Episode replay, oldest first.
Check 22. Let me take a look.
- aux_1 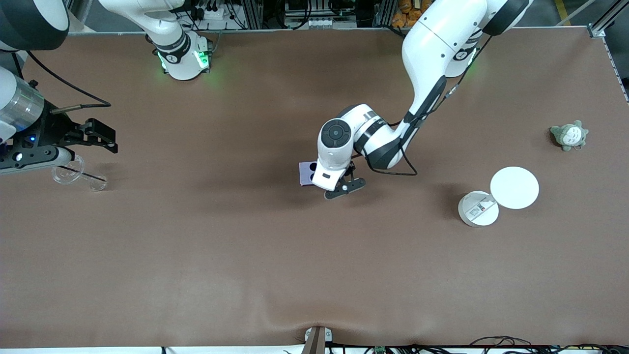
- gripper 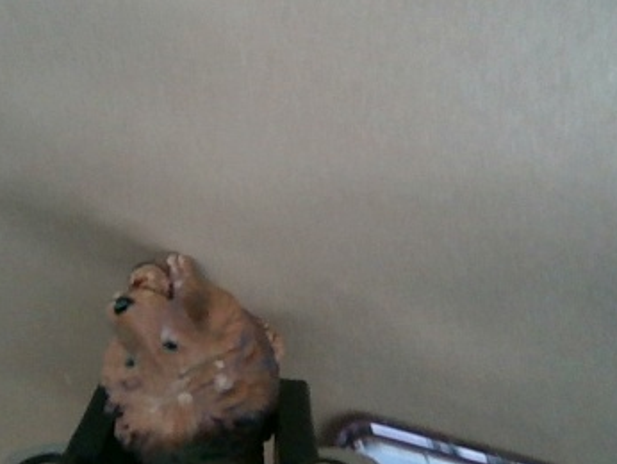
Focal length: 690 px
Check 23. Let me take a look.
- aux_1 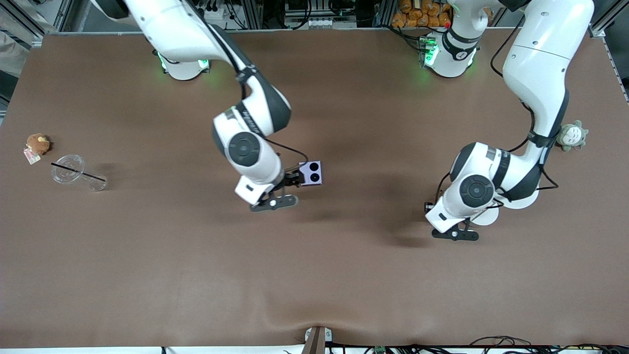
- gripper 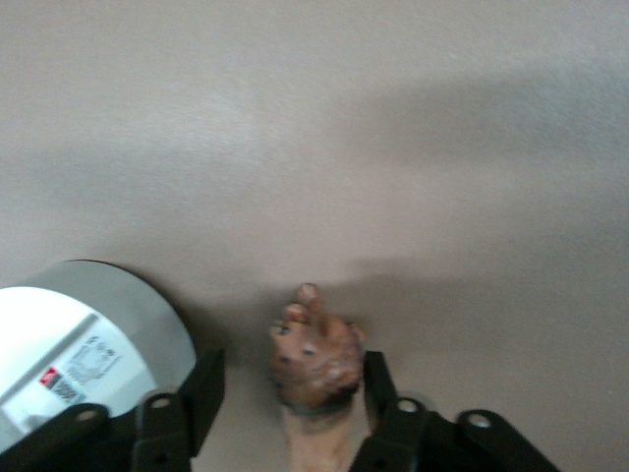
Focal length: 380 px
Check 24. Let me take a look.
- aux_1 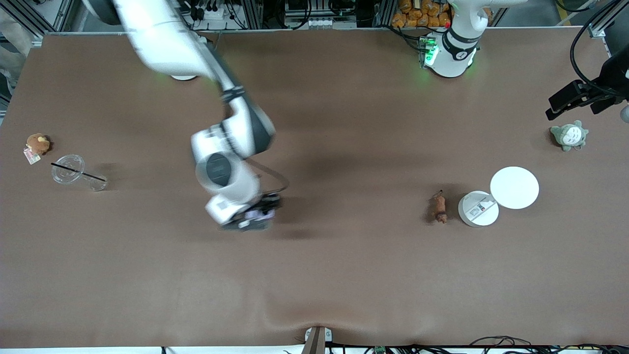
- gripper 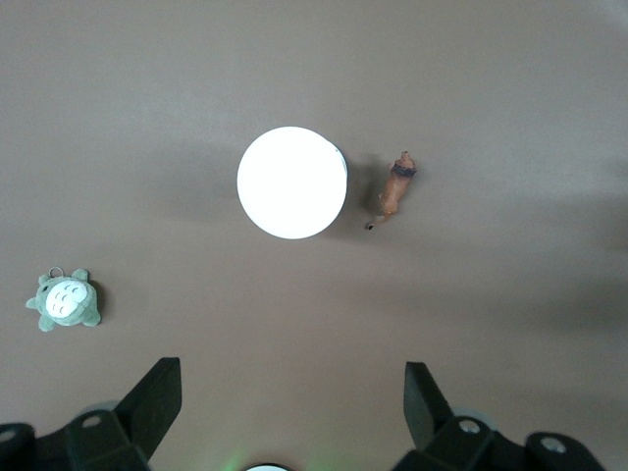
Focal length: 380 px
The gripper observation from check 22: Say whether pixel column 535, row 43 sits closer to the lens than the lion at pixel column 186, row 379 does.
no
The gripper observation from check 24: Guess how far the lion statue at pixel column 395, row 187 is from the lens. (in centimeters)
55.9
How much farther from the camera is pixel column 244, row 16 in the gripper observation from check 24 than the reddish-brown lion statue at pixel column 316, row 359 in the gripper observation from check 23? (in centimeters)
45.1
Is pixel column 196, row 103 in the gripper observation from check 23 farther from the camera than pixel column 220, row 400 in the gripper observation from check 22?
yes
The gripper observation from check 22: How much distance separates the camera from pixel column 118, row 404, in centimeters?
12.0
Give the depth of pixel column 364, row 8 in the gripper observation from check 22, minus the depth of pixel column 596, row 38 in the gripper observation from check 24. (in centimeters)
-40.1
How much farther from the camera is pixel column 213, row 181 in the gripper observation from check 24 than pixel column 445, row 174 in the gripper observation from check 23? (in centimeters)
45.8
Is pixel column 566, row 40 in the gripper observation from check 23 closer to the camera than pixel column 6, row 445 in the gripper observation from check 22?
yes
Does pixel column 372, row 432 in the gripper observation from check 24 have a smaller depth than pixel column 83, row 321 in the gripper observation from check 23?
no
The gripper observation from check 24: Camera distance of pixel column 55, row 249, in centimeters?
64.7
